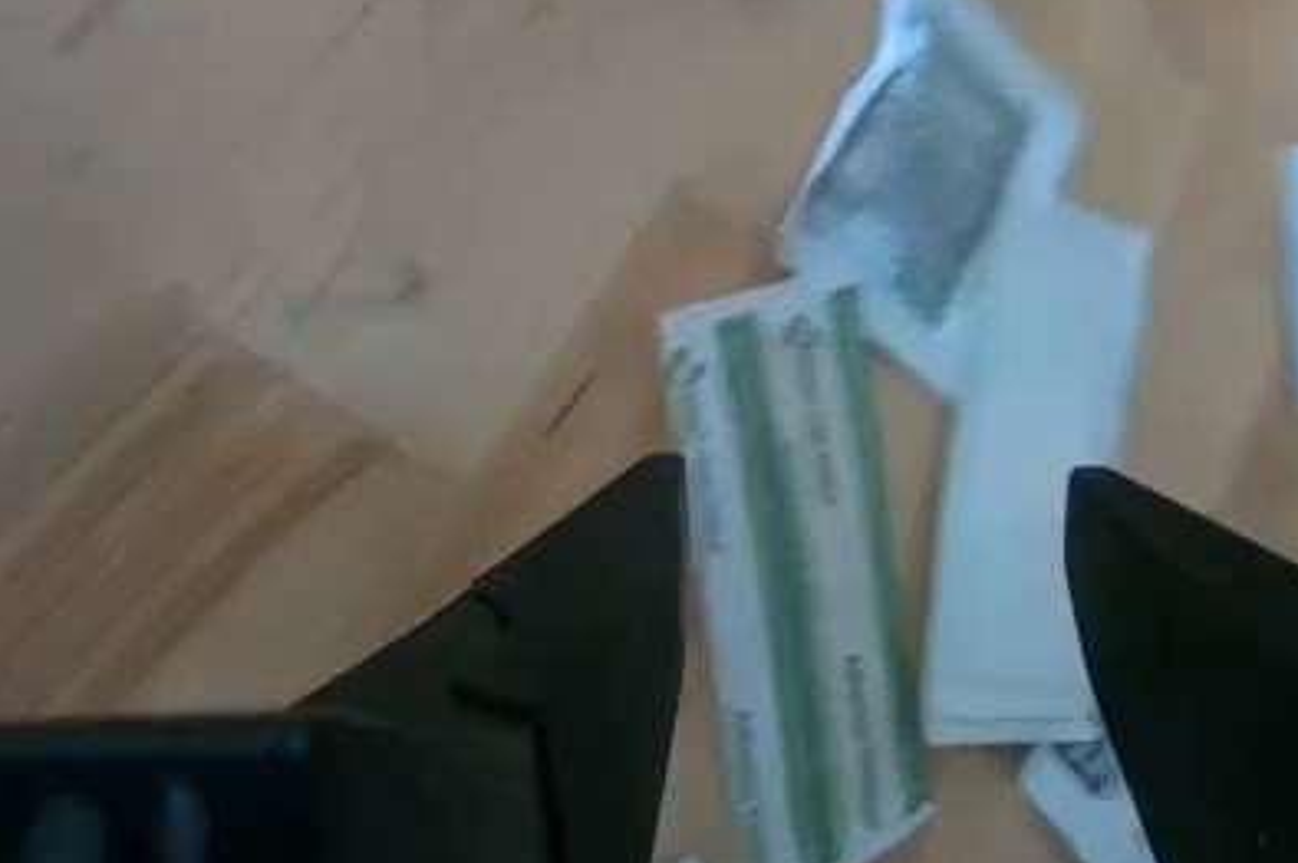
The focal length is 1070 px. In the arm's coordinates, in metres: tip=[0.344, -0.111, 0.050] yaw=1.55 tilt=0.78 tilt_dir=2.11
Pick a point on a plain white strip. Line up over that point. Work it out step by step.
Plain white strip: at (1026, 479)
Going straight down, the gripper lands at: (671, 478)
Offset right in the picture ≈ 0.066 m
Offset up in the picture ≈ -0.005 m
Picture right, in the arm's axes = (cos(yaw), sin(yaw)) = (cos(1.55), sin(1.55)) = (0.021, 1.000)
Picture up, in the arm's axes = (-sin(yaw), cos(yaw)) = (-1.000, 0.021)
Move = offset right · picture right + offset up · picture up = 0.066 · (0.021, 1.000) + (-0.005) · (-1.000, 0.021) = (0.006, 0.066) m
New position = tip + move = (0.344, -0.111) + (0.006, 0.066) = (0.350, -0.045) m
Distance to move = √(0.006² + 0.066²) = 0.066 m
Lined up before moving (within 0.02 m)? 0.066 ≥ 0.02, so no
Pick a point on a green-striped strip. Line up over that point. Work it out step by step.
Green-striped strip: at (792, 568)
Going straight down, the gripper lands at: (671, 478)
Offset right in the picture ≈ 0.019 m
Offset up in the picture ≈ -0.015 m
Picture right, in the arm's axes = (cos(yaw), sin(yaw)) = (cos(1.55), sin(1.55)) = (0.021, 1.000)
Picture up, in the arm's axes = (-sin(yaw), cos(yaw)) = (-1.000, 0.021)
Move = offset right · picture right + offset up · picture up = 0.019 · (0.021, 1.000) + (-0.015) · (-1.000, 0.021) = (0.015, 0.019) m
New position = tip + move = (0.344, -0.111) + (0.015, 0.019) = (0.359, -0.092) m
Distance to move = √(0.015² + 0.019²) = 0.024 m
Lined up before moving (within 0.02 m)? 0.024 ≥ 0.02, so no
